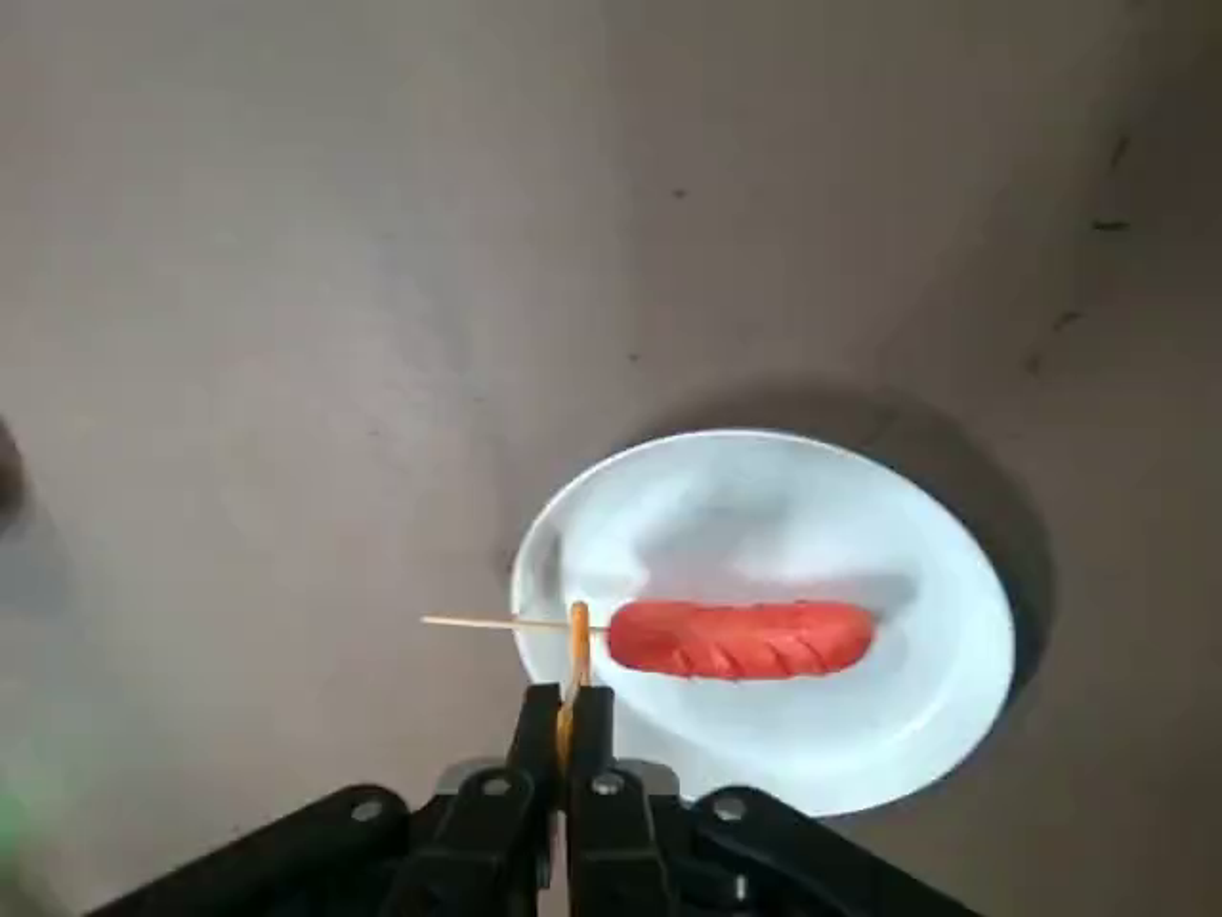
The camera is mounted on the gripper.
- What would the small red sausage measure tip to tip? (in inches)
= 4
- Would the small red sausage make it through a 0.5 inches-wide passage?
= Nope
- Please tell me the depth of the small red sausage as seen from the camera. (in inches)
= 10
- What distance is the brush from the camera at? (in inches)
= 7
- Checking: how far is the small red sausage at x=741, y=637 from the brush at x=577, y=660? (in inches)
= 4
